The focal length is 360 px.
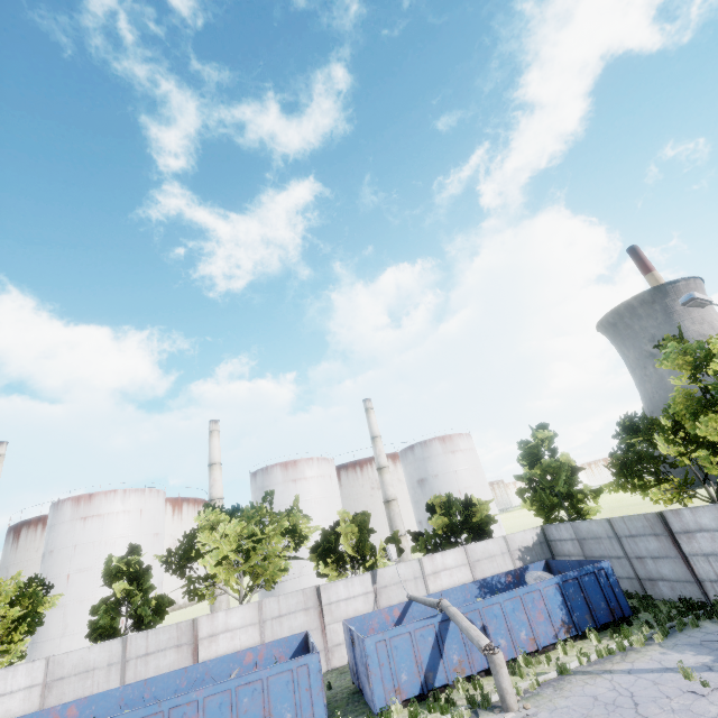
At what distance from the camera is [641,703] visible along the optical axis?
9.73 m

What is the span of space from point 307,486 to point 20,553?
220ft

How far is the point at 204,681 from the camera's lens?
14.8 m

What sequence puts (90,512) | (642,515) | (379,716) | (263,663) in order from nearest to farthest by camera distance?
(379,716) → (263,663) → (642,515) → (90,512)

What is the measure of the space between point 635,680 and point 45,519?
9819cm

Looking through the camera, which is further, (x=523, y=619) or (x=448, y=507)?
(x=448, y=507)

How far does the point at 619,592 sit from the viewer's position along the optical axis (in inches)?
619

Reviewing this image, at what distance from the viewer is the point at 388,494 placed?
5241 centimetres

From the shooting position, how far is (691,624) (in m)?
13.4

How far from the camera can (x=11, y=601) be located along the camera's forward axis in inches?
755

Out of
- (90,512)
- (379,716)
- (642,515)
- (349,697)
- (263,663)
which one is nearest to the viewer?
(379,716)

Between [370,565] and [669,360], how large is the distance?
63.7ft

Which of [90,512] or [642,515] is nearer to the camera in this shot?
[642,515]

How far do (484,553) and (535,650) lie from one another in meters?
8.07

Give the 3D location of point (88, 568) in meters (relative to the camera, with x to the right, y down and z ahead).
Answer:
(-30.85, 23.82, 40.88)

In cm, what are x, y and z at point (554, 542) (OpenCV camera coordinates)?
(1247, 1169, 2288)

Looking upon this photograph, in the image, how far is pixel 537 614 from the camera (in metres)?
14.7

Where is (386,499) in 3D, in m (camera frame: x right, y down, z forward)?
(4.00, 20.48, 52.22)

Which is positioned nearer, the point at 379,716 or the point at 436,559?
the point at 379,716

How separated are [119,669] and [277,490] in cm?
3342

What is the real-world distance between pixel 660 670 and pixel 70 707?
20.9 meters

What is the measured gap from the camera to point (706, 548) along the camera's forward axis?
49.0 feet

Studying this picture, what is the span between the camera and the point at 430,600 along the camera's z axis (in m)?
15.4
